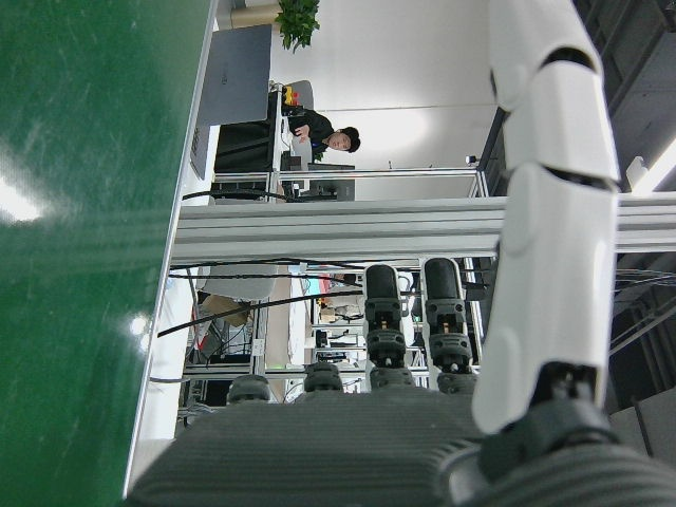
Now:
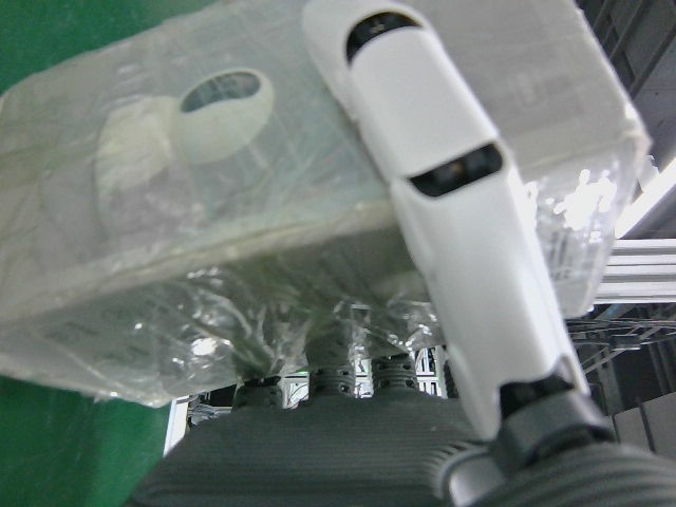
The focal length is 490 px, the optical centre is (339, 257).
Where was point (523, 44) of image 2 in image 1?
out of view
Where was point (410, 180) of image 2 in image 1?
moved
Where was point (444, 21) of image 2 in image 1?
out of view
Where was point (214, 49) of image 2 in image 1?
out of view
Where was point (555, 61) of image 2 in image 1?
out of view
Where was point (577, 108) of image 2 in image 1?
out of view
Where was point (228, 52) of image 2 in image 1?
out of view
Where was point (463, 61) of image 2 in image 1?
out of view
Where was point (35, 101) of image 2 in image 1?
out of view
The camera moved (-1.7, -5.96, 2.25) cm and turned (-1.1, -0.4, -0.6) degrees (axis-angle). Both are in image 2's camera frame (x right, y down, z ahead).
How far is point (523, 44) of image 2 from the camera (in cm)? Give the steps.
In image 1: out of view, so can't triangulate
Estimated depth ≈ 10.3 cm
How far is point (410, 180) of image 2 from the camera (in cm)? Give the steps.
In image 1: it moved, so can't triangulate
Estimated depth ≈ 8.7 cm
